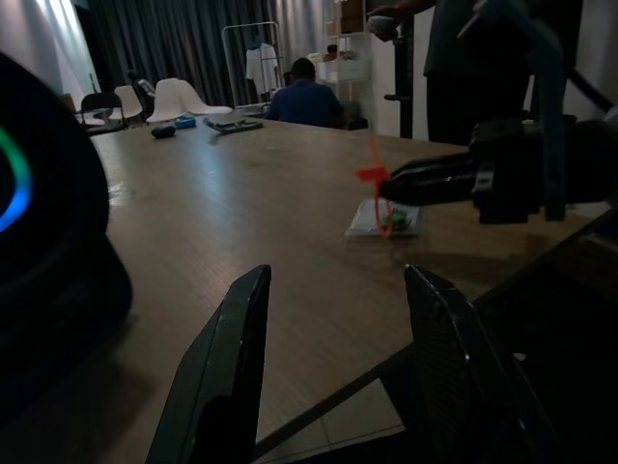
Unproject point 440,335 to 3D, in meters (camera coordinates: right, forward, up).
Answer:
(0.027, 0.084, -0.023)

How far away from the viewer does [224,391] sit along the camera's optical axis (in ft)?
0.215

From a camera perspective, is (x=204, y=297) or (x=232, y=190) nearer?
(x=204, y=297)

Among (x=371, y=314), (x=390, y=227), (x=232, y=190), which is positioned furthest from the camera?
(x=232, y=190)

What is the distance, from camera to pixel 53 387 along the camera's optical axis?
0.690ft

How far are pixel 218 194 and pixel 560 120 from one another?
399 millimetres

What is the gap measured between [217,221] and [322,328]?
22.0 centimetres

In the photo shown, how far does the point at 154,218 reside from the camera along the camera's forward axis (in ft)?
1.491

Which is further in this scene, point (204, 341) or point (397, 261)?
point (397, 261)

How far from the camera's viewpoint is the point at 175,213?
465 millimetres

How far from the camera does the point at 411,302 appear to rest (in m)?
0.105

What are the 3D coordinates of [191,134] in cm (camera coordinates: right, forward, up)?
(-29.9, 97.3, 23.1)

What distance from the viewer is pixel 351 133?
777mm

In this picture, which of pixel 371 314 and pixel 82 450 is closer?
pixel 82 450

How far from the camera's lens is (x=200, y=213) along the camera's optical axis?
457 mm

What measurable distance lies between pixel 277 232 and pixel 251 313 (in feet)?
0.992

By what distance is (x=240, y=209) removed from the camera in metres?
0.455

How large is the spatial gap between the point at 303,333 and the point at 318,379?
0.127 feet

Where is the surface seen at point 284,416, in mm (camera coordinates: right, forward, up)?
(-14, 190, -91)

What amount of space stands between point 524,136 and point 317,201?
250 mm

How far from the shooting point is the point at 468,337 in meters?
0.075

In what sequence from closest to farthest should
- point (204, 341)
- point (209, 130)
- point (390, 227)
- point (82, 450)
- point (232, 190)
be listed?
1. point (204, 341)
2. point (82, 450)
3. point (390, 227)
4. point (232, 190)
5. point (209, 130)

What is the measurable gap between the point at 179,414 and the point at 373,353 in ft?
0.571
